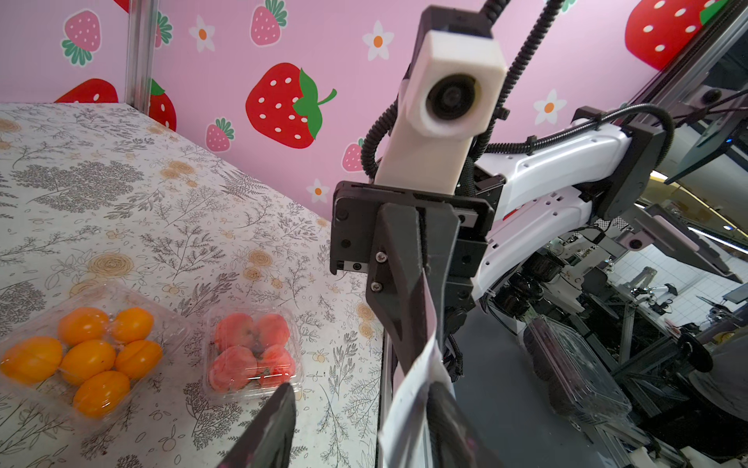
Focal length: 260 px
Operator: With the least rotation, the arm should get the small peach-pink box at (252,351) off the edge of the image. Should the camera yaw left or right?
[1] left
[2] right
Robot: [2]
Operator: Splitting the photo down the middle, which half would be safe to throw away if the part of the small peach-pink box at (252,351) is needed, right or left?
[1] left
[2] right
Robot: [2]
